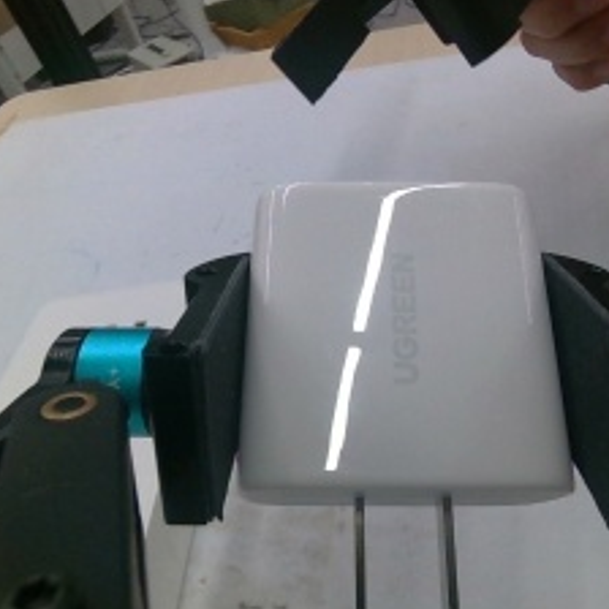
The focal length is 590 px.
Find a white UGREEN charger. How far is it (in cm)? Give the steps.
Location: (395, 346)
Opposite edges: (406, 186), (406, 496)
Span in pixels = 496 - 186 = 310 px
True span ≈ 4.4 cm
Depth = focal length × true span / span in pixels = 590 × 4.4 / 310 = 8.4 cm
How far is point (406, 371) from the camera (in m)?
0.079
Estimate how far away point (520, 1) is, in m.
0.158
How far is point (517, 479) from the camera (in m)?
0.082
